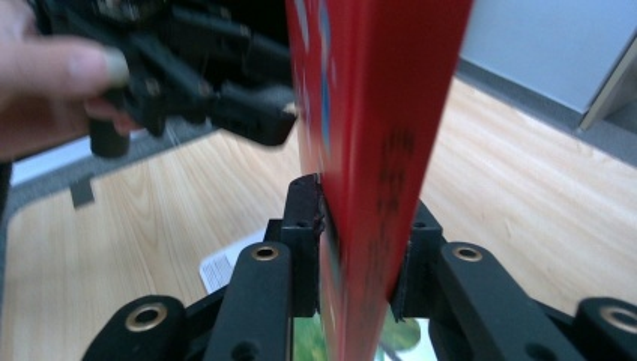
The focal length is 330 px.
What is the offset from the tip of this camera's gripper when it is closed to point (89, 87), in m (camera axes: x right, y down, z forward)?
(-0.106, -0.046, 0.026)

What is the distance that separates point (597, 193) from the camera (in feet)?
1.089

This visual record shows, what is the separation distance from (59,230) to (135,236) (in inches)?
3.39

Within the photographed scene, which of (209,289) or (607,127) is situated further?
(607,127)

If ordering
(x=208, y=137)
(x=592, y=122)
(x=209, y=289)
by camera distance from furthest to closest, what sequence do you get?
1. (x=592, y=122)
2. (x=208, y=137)
3. (x=209, y=289)

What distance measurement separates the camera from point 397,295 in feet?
0.259

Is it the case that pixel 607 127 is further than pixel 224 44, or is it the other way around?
pixel 607 127

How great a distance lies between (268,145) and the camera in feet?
0.560

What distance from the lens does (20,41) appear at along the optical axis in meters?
0.138

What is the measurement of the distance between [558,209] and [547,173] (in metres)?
0.051

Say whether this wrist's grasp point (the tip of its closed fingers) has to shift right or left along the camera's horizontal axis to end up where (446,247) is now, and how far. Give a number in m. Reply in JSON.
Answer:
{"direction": "right", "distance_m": 0.020}

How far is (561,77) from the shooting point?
1.299 metres

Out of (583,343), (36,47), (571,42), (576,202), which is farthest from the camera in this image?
(571,42)

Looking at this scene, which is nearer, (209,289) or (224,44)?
(224,44)

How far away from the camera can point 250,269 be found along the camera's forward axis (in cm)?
6.4

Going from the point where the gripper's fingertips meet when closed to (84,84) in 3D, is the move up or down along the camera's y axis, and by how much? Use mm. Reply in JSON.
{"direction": "up", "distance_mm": 47}

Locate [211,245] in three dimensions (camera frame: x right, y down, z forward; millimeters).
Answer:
(-101, 62, 310)

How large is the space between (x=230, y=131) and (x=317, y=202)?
93 millimetres

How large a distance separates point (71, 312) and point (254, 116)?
251 mm

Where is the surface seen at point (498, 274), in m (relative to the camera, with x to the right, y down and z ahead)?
(0.035, 0.018, 0.063)

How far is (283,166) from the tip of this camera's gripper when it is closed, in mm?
276

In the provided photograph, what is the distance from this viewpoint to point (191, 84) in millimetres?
146

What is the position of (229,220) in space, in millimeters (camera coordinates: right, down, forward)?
(-89, 40, 331)

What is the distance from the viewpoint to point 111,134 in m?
0.210

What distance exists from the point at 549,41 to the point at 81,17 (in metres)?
1.600

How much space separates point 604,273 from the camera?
27.2 centimetres

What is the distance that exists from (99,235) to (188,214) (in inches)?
3.45
